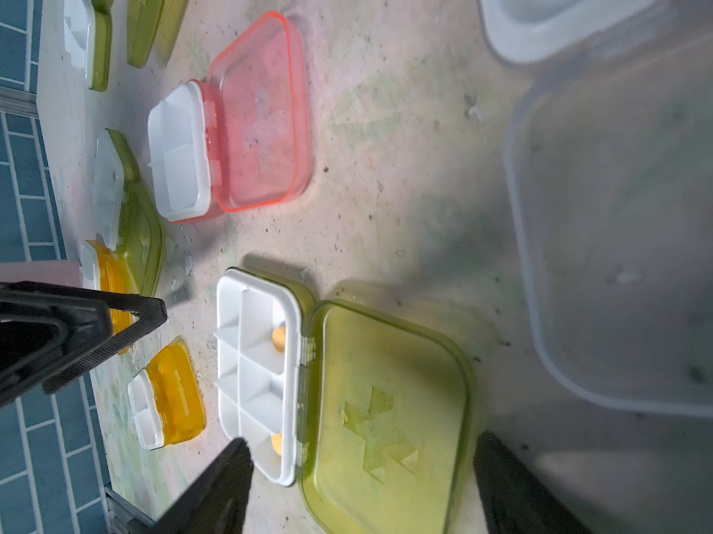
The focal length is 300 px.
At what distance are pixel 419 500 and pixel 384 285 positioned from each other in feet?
0.251

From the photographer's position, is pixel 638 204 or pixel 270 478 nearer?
pixel 638 204

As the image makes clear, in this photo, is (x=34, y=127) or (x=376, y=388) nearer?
(x=376, y=388)

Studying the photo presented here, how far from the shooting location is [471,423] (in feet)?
0.317

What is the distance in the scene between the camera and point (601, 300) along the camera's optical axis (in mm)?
74

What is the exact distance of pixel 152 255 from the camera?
0.853 ft

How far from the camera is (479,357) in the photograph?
93 mm

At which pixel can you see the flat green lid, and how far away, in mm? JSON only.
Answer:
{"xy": [386, 406], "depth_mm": 117}

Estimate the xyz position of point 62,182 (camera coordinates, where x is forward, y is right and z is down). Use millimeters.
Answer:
(509, -499, -134)

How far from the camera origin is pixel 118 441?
44.0cm

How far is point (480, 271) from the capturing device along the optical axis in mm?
91

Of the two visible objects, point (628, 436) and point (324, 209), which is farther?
point (324, 209)

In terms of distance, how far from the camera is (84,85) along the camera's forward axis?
1.165 feet

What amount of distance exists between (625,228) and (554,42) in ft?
0.139

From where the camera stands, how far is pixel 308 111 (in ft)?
0.428

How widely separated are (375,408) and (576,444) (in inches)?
2.60

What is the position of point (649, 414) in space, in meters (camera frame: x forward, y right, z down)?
(0.070, 0.069, 0.032)
